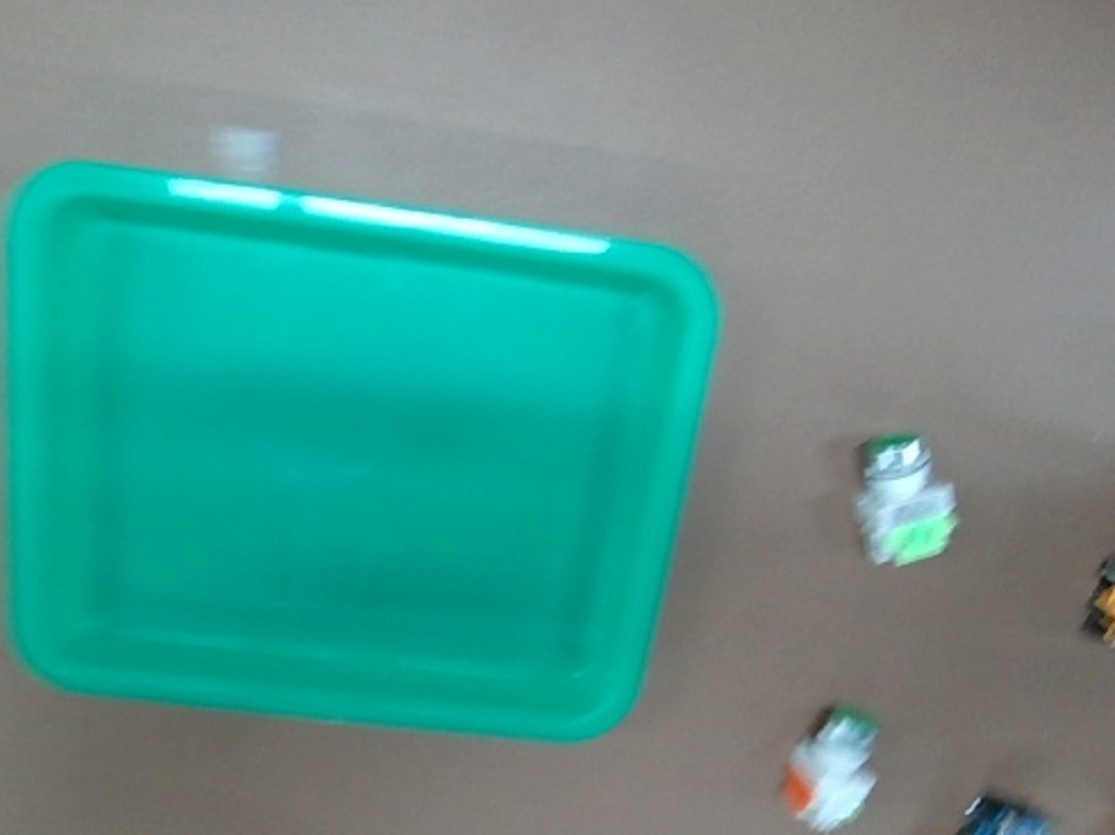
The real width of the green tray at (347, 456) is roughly 33.1 cm.
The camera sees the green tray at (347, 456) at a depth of 46.2 cm.
